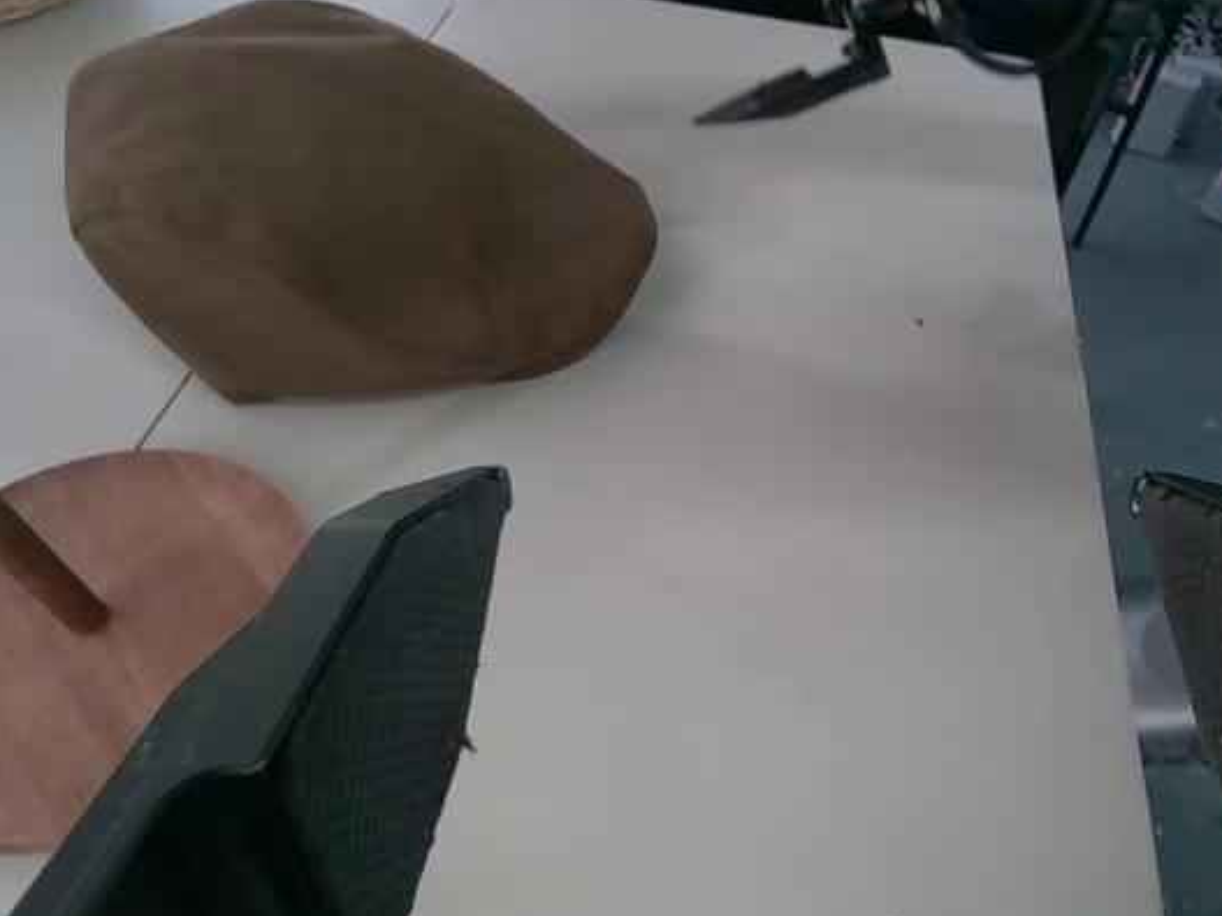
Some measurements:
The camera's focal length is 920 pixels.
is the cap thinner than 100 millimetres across No.
